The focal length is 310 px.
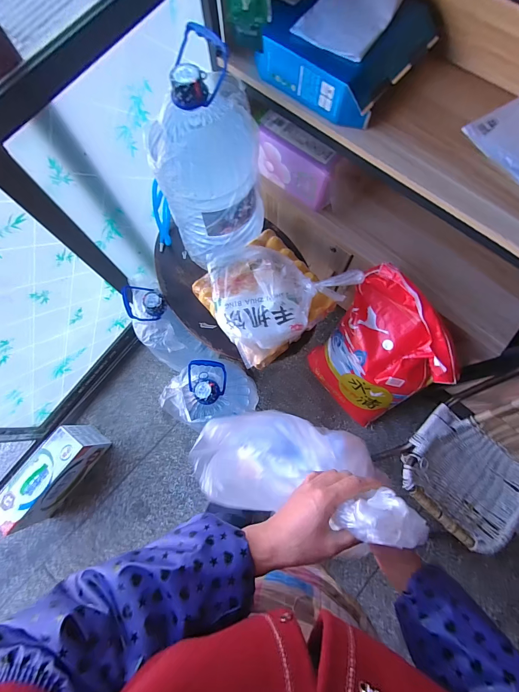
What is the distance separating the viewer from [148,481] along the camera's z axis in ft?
3.984

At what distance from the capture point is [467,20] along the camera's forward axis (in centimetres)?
60.2

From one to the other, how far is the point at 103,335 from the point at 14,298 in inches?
15.67

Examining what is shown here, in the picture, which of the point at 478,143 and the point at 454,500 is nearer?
the point at 478,143

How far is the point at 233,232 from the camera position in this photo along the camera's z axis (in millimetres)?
826

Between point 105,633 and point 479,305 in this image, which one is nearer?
point 105,633

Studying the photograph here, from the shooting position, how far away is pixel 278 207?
102.4 centimetres

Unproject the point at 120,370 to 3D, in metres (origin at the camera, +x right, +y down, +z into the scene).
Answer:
(-0.579, 0.103, 1.306)

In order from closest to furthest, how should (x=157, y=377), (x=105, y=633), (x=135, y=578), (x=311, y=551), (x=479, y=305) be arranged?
(x=105, y=633)
(x=135, y=578)
(x=311, y=551)
(x=479, y=305)
(x=157, y=377)

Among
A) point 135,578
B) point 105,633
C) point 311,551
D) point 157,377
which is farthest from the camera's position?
point 157,377

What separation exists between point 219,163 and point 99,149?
0.955 ft

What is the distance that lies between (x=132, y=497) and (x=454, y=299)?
130.2cm

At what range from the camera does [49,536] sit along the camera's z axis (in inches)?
46.04

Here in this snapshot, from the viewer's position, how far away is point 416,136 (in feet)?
2.131

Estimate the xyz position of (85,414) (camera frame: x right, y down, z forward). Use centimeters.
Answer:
(-69.8, 27.5, 125.6)

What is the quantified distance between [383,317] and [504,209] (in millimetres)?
370

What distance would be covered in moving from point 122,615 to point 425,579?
30.2cm

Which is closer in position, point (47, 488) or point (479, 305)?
point (479, 305)

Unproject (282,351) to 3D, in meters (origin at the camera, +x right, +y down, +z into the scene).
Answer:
(0.066, 0.015, 0.876)

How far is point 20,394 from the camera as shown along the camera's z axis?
3.263 feet

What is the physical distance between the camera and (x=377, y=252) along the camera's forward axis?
2.946 feet

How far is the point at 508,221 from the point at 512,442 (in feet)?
2.107

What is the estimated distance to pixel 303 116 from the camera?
67.8 cm
